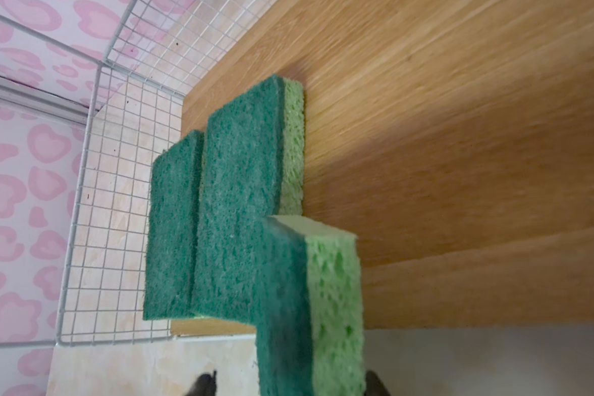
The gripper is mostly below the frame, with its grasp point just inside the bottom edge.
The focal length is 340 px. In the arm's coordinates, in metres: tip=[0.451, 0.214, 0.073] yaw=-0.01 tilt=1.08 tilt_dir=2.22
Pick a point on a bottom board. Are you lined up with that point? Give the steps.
Bottom board: at (484, 104)
Where the gripper would land if it went straight down: (398, 369)
Error right in the picture ≈ 0.050 m
Error up in the picture ≈ 0.083 m
Picture right, in the arm's axes = (cos(yaw), sin(yaw)) = (cos(-0.01), sin(-0.01)) = (1.000, -0.010)
Picture up, in the arm's axes = (-sin(yaw), cos(yaw)) = (0.010, 1.000)
Move = error right × picture right + error up × picture up = 0.050 × (1.000, -0.010) + 0.083 × (0.010, 1.000) = (0.051, 0.083) m
Target = tip + move = (0.451, 0.214) + (0.051, 0.083) = (0.502, 0.297) m
Length of the move = √(0.051² + 0.083²) = 0.097 m
Lined up (within 0.02 m)? 0.097 ≥ 0.02, so no
